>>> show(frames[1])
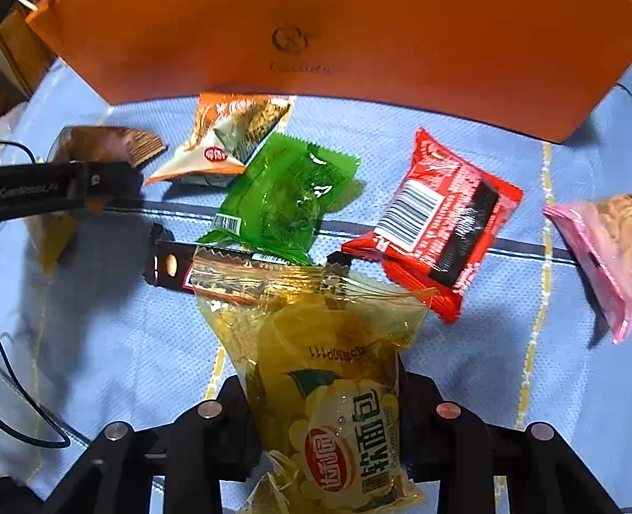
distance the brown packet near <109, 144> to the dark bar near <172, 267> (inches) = 3.3
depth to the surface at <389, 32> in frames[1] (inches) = 4.0
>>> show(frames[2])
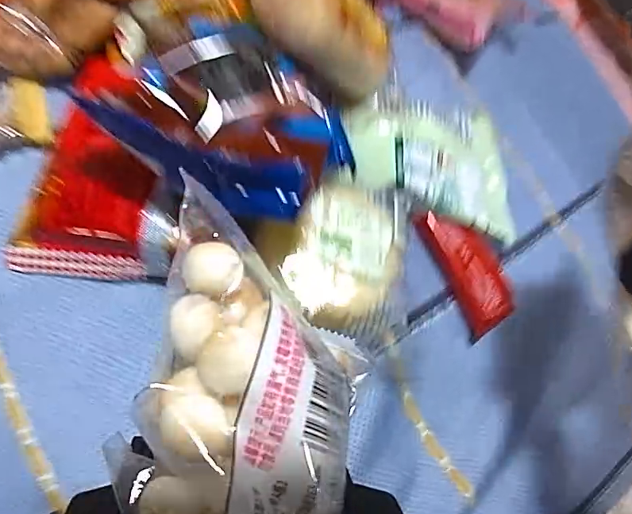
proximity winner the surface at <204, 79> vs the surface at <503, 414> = surface at <204, 79>
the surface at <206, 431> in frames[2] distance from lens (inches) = 3.1
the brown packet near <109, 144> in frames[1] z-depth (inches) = 5.4
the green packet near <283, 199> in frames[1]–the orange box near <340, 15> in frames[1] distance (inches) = 3.1
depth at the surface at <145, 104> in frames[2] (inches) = 6.8
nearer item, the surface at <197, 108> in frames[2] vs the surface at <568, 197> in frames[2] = surface at <197, 108> in frames[2]
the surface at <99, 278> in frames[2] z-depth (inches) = 7.0
